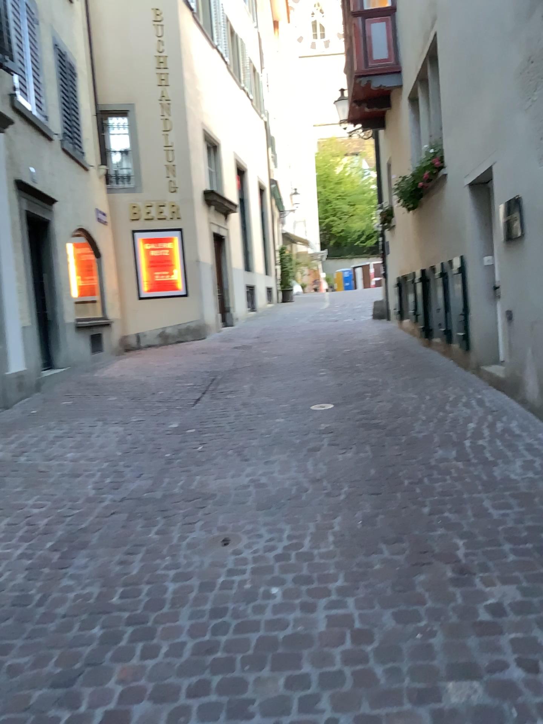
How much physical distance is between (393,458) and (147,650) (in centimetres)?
220

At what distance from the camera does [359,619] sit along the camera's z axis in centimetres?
217

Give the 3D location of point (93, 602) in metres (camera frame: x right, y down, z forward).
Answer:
(-0.73, 1.03, 2.49)

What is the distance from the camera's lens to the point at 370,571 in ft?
8.22

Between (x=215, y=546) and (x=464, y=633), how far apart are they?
49.7 inches

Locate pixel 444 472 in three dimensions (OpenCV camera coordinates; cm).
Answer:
(103, 70, 356)

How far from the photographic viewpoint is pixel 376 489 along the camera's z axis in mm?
3416

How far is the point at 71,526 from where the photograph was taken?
3277 mm

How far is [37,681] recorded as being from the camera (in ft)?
6.69

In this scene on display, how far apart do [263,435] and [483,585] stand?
259cm

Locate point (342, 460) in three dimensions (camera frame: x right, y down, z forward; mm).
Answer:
(476, 707, 3967)

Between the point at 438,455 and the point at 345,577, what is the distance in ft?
5.28

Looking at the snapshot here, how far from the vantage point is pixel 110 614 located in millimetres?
2393

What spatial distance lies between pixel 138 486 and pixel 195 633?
173 centimetres

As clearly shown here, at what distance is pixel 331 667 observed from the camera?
193 cm

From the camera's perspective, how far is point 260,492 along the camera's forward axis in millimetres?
3562

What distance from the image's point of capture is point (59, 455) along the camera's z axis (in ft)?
14.7
